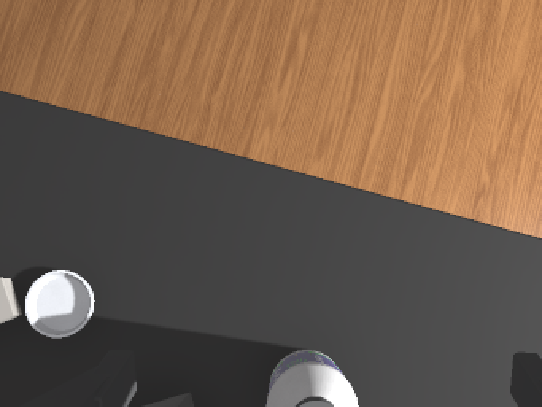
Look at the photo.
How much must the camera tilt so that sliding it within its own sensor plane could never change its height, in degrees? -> 9
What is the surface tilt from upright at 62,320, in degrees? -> 90
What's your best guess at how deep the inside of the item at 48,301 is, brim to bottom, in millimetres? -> 8
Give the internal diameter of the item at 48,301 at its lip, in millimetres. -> 49
